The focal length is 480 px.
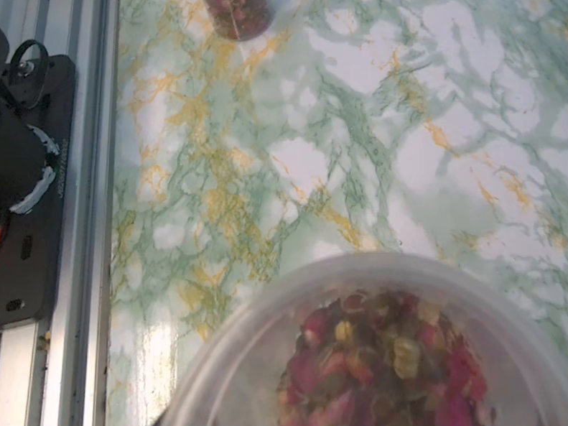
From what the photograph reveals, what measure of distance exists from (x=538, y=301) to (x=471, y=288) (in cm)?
25.5

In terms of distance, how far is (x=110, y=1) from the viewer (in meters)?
0.453

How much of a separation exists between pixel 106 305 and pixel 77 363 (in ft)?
0.111

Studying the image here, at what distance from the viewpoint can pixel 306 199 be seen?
0.355 meters

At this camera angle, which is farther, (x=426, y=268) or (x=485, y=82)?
(x=485, y=82)

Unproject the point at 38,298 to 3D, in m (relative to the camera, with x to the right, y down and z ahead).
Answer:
(-0.149, 0.046, 0.339)

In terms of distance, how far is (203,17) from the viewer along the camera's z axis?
435 mm

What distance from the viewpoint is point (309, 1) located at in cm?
42.4

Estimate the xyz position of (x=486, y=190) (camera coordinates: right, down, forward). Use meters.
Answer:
(0.150, -0.016, 0.337)

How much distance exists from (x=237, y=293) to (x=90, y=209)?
0.402 ft

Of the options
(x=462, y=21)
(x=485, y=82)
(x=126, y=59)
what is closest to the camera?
(x=485, y=82)

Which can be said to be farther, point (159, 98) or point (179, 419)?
point (159, 98)

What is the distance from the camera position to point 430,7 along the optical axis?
15.96 inches

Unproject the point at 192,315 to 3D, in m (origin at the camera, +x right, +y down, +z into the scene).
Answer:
(-0.055, 0.059, 0.337)

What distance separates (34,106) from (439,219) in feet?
1.034

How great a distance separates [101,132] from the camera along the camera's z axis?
1.298 ft

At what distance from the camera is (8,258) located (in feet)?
1.151

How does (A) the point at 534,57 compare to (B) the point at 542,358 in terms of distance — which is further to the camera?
(A) the point at 534,57

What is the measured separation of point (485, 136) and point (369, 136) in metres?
0.090

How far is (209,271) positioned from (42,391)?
113 millimetres

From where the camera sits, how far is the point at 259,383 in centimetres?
8.5

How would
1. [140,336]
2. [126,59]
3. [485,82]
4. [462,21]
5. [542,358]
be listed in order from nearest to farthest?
[542,358]
[140,336]
[485,82]
[462,21]
[126,59]

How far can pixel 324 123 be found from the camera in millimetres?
374
